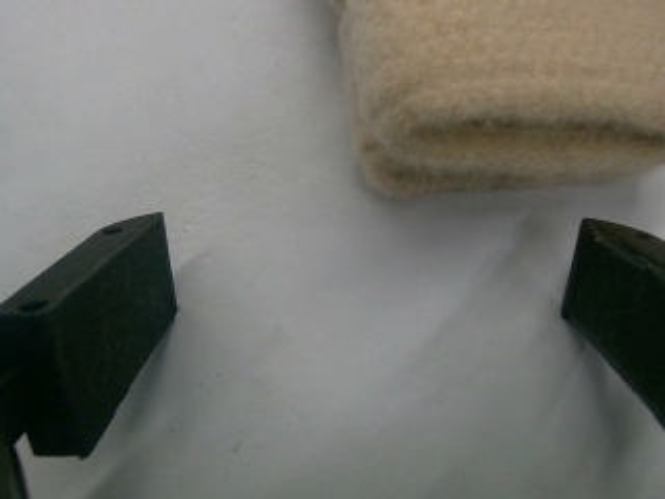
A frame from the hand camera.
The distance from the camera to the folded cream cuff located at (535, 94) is 7.6 centimetres.
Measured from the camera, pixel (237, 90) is 12.8 centimetres away.
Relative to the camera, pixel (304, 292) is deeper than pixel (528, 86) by 2.6 centimetres.
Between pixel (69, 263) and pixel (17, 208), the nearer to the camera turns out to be pixel (69, 263).
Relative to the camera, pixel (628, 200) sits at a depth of 11.3 centimetres.
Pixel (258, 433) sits 8.9 centimetres from the camera.
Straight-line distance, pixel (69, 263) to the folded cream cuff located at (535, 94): 8.1 centimetres.
